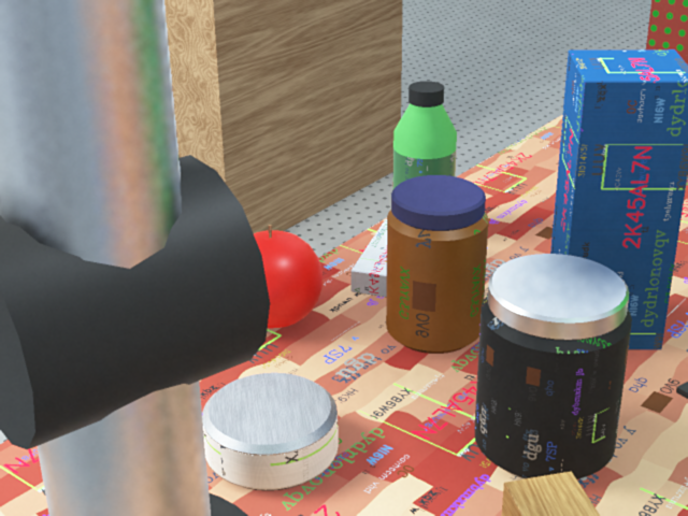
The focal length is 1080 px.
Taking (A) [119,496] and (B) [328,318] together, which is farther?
(B) [328,318]

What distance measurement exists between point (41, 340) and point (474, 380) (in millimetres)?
410

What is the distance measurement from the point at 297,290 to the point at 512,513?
0.26 m

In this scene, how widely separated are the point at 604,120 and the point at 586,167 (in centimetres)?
3.4

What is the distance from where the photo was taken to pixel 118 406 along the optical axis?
465 millimetres

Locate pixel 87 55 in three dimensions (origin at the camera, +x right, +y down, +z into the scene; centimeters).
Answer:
(-9.4, -7.5, 39.9)

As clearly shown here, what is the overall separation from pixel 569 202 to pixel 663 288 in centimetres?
9.4

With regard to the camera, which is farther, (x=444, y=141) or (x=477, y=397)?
(x=444, y=141)

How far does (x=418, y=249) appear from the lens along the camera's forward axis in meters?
0.75

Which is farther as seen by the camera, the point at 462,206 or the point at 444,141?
the point at 444,141

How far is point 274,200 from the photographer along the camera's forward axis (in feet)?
8.25

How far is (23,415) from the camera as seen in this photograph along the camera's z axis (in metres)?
0.44

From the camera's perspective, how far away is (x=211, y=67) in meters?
2.25

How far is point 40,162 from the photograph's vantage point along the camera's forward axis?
416mm

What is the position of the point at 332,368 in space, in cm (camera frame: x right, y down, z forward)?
(-0.8, 7.9, 78.2)

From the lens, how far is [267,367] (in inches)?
30.87

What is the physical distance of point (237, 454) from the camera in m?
0.65
